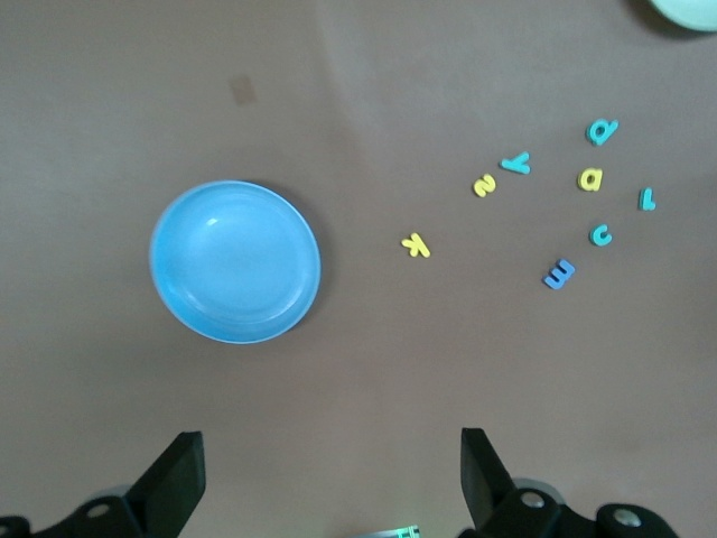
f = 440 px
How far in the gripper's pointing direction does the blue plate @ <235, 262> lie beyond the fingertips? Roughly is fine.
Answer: 0.37 meters
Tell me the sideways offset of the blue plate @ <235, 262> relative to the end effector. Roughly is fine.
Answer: left by 0.14 meters
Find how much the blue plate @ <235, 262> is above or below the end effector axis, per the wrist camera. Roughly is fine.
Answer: up by 0.04 meters
